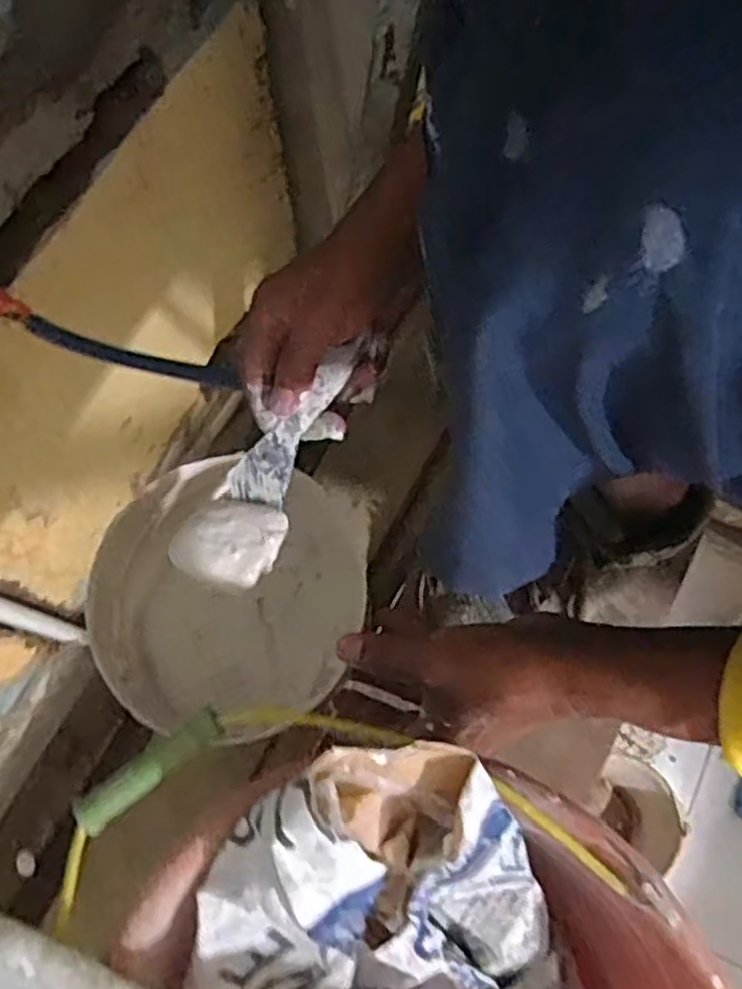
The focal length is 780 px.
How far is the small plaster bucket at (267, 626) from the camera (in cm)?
54.1
